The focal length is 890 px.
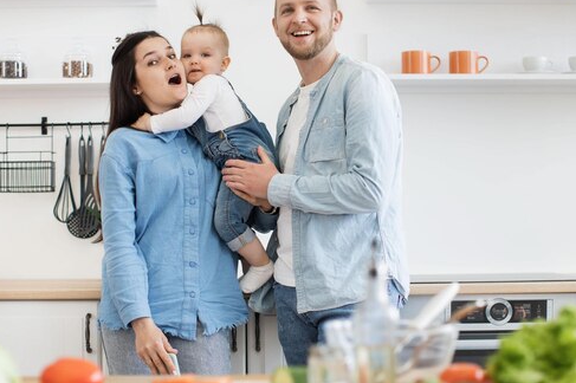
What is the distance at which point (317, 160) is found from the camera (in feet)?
8.00

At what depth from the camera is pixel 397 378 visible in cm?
142

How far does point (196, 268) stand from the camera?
252 cm

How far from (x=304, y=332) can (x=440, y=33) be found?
5.40ft

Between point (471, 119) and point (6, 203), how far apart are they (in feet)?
6.33

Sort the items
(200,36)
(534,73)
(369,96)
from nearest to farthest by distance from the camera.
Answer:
(369,96) → (200,36) → (534,73)

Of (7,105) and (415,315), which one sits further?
(7,105)

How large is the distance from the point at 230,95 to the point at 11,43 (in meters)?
1.34

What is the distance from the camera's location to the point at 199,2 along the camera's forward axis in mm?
3632

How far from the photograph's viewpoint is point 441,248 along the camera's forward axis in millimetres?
3648

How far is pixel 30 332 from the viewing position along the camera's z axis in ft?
9.81

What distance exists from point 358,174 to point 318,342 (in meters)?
0.50

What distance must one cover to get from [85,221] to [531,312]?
1742 mm

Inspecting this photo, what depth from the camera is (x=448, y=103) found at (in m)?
3.66

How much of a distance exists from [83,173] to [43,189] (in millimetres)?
186

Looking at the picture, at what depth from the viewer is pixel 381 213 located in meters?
2.40

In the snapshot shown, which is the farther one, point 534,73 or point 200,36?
point 534,73

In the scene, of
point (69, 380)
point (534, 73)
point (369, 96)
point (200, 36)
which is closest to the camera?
point (69, 380)

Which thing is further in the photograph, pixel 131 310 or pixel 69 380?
pixel 131 310

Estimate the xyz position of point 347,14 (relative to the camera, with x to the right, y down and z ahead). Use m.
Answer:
(0.24, -0.72, 3.65)

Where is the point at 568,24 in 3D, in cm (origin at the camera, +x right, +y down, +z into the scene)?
(115, -69, 367)

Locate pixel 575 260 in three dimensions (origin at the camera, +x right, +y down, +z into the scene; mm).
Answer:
(1177, 283, 3656)

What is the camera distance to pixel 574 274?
345 cm
